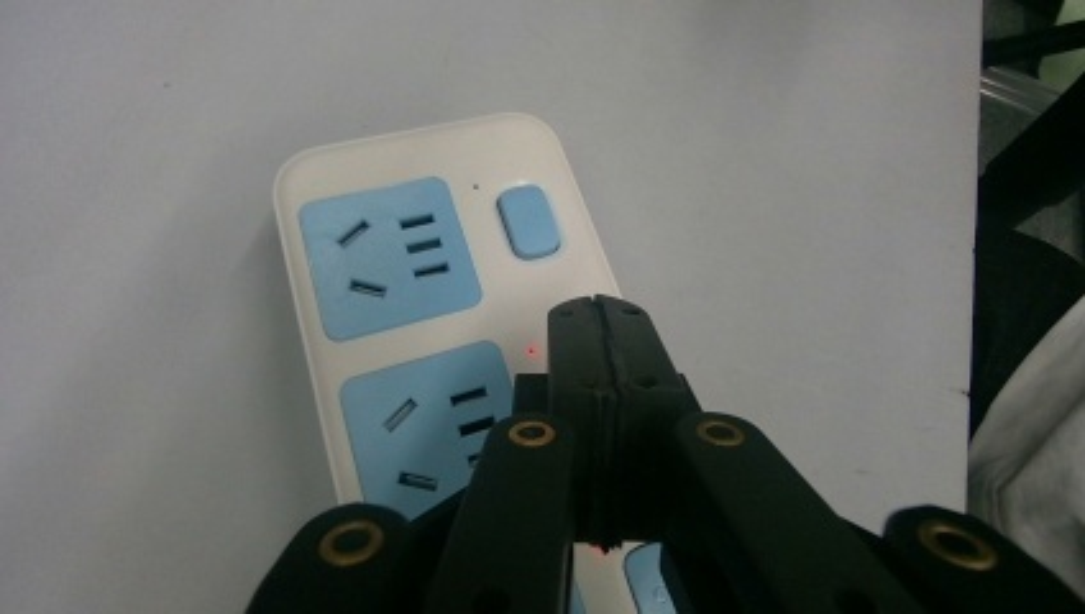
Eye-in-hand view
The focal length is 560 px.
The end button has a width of 1.2cm.
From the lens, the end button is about 13.2cm away.
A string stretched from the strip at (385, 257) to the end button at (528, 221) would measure 3.4cm.
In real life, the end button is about 1.9cm long.
